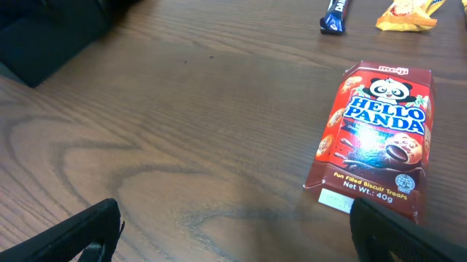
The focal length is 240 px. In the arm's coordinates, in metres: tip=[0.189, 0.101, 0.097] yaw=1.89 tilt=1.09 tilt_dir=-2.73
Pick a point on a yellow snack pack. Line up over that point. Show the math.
Yellow snack pack: at (406, 17)
Spot straight below the gripper: (255, 261)
Gap right in the picture ~ 0.204 m
Gap up in the picture ~ 0.260 m
Picture right, in the arm's axes = (cos(yaw), sin(yaw)) = (cos(1.89), sin(1.89)) = (-0.314, 0.949)
Picture up, in the arm's axes = (-sin(yaw), cos(yaw)) = (-0.949, -0.314)
Move = gap right * picture right + gap up * picture up = 0.204 * (-0.314, 0.949) + 0.260 * (-0.949, -0.314) = (-0.311, 0.112) m
Target = tip + move = (0.189, 0.101) + (-0.311, 0.112) = (-0.122, 0.213) m
Length of the move = sqrt((-0.311)**2 + 0.112**2) = 0.331 m
Lined up before the move (within 0.02 m)? 0.331 >= 0.02, so no
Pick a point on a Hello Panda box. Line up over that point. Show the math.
Hello Panda box: at (370, 163)
Spot straight below the gripper: (255, 261)
Gap right in the picture ~ 0.088 m
Gap up in the picture ~ 0.054 m
Picture right, in the arm's axes = (cos(yaw), sin(yaw)) = (cos(1.89), sin(1.89)) = (-0.314, 0.949)
Picture up, in the arm's axes = (-sin(yaw), cos(yaw)) = (-0.949, -0.314)
Move = gap right * picture right + gap up * picture up = 0.088 * (-0.314, 0.949) + 0.054 * (-0.949, -0.314) = (-0.079, 0.067) m
Target = tip + move = (0.189, 0.101) + (-0.079, 0.067) = (0.110, 0.168) m
Length of the move = sqrt((-0.079)**2 + 0.067**2) = 0.104 m
Lined up before the move (within 0.02 m)? 0.104 >= 0.02, so no
